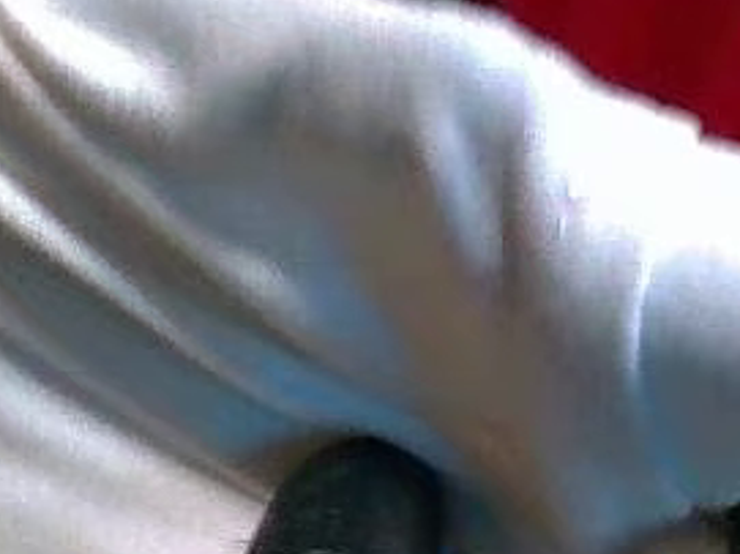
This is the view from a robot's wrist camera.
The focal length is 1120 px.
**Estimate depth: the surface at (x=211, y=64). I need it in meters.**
0.090 m

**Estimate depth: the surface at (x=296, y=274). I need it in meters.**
0.093 m

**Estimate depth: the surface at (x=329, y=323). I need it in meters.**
0.093 m

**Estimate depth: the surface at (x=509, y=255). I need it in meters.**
0.077 m

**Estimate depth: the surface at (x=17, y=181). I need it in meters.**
0.106 m

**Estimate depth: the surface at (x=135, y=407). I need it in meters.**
0.108 m

